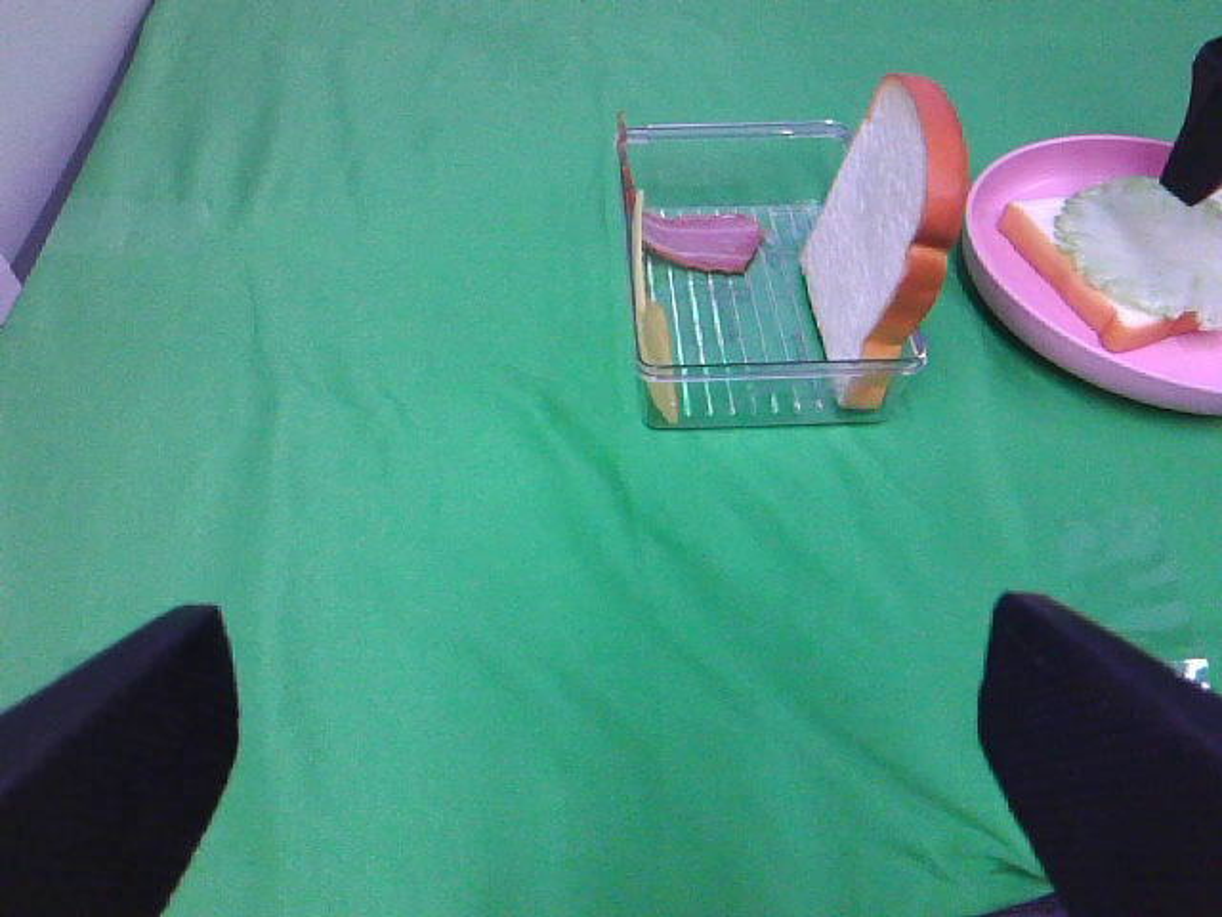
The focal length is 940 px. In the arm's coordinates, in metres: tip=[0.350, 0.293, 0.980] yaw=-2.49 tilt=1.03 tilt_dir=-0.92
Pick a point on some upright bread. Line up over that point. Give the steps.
Upright bread: pixel (881, 211)
Spot straight below the gripper: below the image
Error right in the image ≈ 0.126 m
Error up in the image ≈ 0.287 m
Image right, in the arm's axes = (cos(yaw), sin(yaw)) = (cos(-2.49), sin(-2.49)) = (-0.795, -0.606)
Image up, in the arm's axes = (-sin(yaw), cos(yaw)) = (0.606, -0.795)
Move = error right × image right + error up × image up = 0.126 × (-0.795, -0.606) + 0.287 × (0.606, -0.795) = (0.074, -0.305) m
Target = tip + move = (0.350, 0.293) + (0.074, -0.305) = (0.424, -0.012) m
Distance to move = √(0.074² + (-0.305)²) = 0.314 m
Already lined up (within 0.02 m)? 0.314 ≥ 0.02, so no
